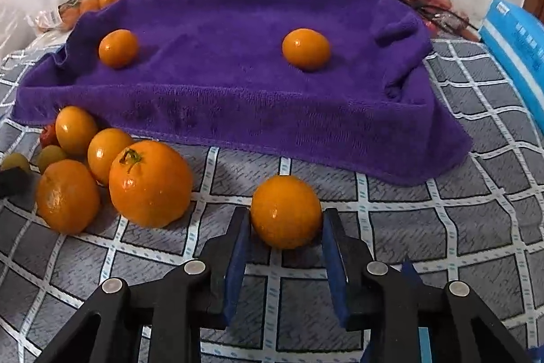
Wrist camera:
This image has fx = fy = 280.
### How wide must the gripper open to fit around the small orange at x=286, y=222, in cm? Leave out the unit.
2.9

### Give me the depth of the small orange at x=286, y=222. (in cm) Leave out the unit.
10.5

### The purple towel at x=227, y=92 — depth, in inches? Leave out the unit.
5.6

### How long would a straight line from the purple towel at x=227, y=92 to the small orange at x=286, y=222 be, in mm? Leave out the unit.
75

